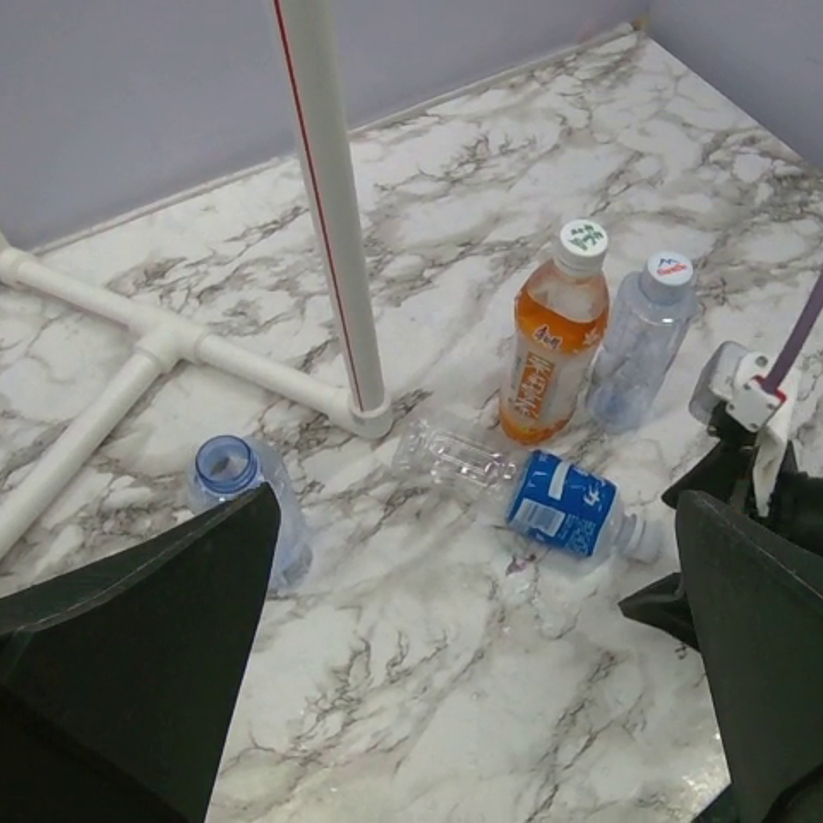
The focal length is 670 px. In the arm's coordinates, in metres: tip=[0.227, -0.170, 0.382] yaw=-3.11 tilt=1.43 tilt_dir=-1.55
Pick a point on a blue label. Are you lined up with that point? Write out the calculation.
Blue label: pixel (559, 510)
Going straight down, the gripper lands at: (443, 728)
Offset right in the picture ≈ 0.076 m
Offset up in the picture ≈ 0.141 m
Picture right, in the arm's axes = (cos(yaw), sin(yaw)) = (cos(-3.11), sin(-3.11)) = (-1.000, -0.032)
Picture up, in the arm's axes = (-sin(yaw), cos(yaw)) = (0.032, -1.000)
Move = offset right × picture right + offset up × picture up = 0.076 × (-1.000, -0.032) + 0.141 × (0.032, -1.000) = (-0.071, -0.143) m
Target = tip + move = (0.227, -0.170) + (-0.071, -0.143) = (0.156, -0.313) m
Distance to move = √((-0.071)² + (-0.143)²) = 0.160 m
Lined up (within 0.02 m)? 0.160 ≥ 0.02, so no
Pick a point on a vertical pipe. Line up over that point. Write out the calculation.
Vertical pipe: pixel (307, 81)
Going straight down, the gripper lands at: (443, 728)
Offset right in the picture ≈ -0.074 m
Offset up in the picture ≈ 0.204 m
Picture right, in the arm's axes = (cos(yaw), sin(yaw)) = (cos(-3.11), sin(-3.11)) = (-1.000, -0.032)
Picture up, in the arm's axes = (-sin(yaw), cos(yaw)) = (0.032, -1.000)
Move = offset right × picture right + offset up × picture up = -0.074 × (-1.000, -0.032) + 0.204 × (0.032, -1.000) = (0.081, -0.202) m
Target = tip + move = (0.227, -0.170) + (0.081, -0.202) = (0.308, -0.372) m
Distance to move = √(0.081² + (-0.202)²) = 0.218 m
Lined up to begin with (within 0.02 m)? 0.218 ≥ 0.02, so no
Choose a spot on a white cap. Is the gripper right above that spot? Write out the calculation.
White cap: pixel (582, 240)
Going straight down, the gripper lands at: (443, 728)
Offset right in the picture ≈ 0.064 m
Offset up in the picture ≈ 0.232 m
Picture right, in the arm's axes = (cos(yaw), sin(yaw)) = (cos(-3.11), sin(-3.11)) = (-1.000, -0.032)
Picture up, in the arm's axes = (-sin(yaw), cos(yaw)) = (0.032, -1.000)
Move = offset right × picture right + offset up × picture up = 0.064 × (-1.000, -0.032) + 0.232 × (0.032, -1.000) = (-0.057, -0.234) m
Target = tip + move = (0.227, -0.170) + (-0.057, -0.234) = (0.170, -0.404) m
Distance to move = √((-0.057)² + (-0.234)²) = 0.241 m
Lined up (within 0.02 m)? 0.241 ≥ 0.02, so no
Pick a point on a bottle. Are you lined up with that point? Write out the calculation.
Bottle: pixel (563, 299)
Going straight down, the gripper lands at: (443, 728)
Offset right in the picture ≈ 0.059 m
Offset up in the picture ≈ 0.222 m
Picture right, in the arm's axes = (cos(yaw), sin(yaw)) = (cos(-3.11), sin(-3.11)) = (-1.000, -0.032)
Picture up, in the arm's axes = (-sin(yaw), cos(yaw)) = (0.032, -1.000)
Move = offset right × picture right + offset up × picture up = 0.059 × (-1.000, -0.032) + 0.222 × (0.032, -1.000) = (-0.052, -0.224) m
Target = tip + move = (0.227, -0.170) + (-0.052, -0.224) = (0.175, -0.394) m
Distance to move = √((-0.052)² + (-0.224)²) = 0.230 m
Lined up (within 0.02 m)? 0.230 ≥ 0.02, so no
